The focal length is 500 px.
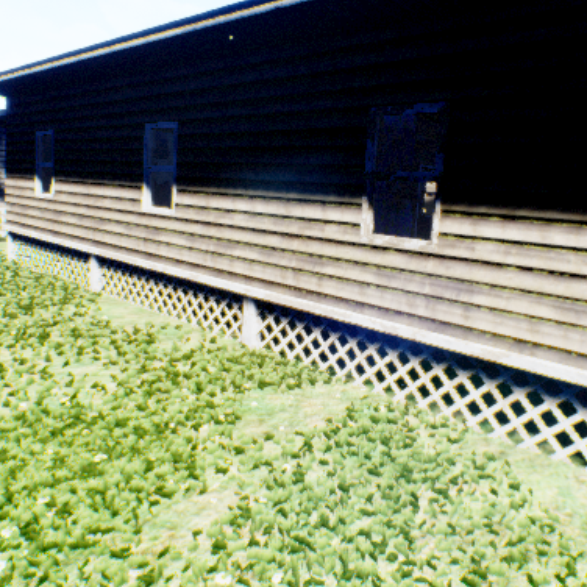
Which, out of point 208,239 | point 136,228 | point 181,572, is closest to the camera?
point 181,572

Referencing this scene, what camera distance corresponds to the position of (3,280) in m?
11.4

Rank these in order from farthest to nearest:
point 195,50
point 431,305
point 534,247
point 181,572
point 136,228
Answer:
point 136,228 → point 195,50 → point 431,305 → point 534,247 → point 181,572

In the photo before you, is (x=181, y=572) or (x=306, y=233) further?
(x=306, y=233)

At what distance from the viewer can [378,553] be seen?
11.7 feet

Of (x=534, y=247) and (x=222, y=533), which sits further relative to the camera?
(x=534, y=247)

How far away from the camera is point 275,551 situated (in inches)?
137

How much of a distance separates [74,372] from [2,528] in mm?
3019

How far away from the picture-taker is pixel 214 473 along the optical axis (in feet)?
14.7

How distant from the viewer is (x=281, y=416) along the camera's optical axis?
5544mm

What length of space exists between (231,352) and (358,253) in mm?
2463

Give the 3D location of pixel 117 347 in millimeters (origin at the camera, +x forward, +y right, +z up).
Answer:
(7362, -2436, -708)

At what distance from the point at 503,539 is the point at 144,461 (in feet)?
9.60

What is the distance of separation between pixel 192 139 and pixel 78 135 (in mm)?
4171

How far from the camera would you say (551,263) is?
4.48 m

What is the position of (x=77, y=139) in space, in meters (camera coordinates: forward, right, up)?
(10.98, -4.65, 3.39)

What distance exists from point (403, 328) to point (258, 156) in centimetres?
330

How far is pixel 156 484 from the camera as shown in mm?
4264

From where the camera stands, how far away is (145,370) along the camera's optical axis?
6.62 m

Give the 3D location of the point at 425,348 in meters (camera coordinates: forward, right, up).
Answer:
(5.66, 1.52, -0.60)

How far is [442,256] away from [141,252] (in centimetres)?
619

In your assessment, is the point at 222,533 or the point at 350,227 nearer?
the point at 222,533

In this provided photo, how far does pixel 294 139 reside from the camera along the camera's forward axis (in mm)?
6570
